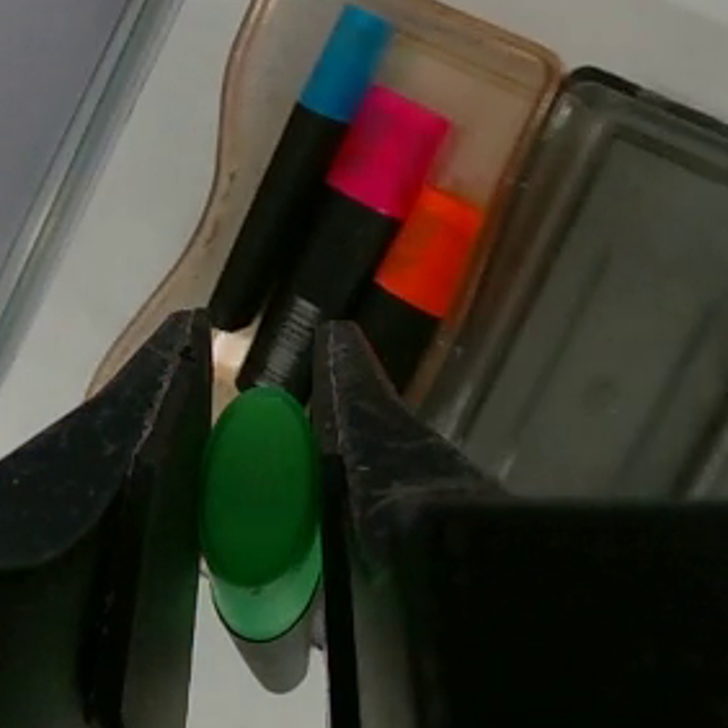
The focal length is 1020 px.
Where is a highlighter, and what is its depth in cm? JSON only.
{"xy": [393, 138], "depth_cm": 29.4}
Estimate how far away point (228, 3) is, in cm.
33.3
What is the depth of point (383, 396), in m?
0.110
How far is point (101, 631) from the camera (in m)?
0.069
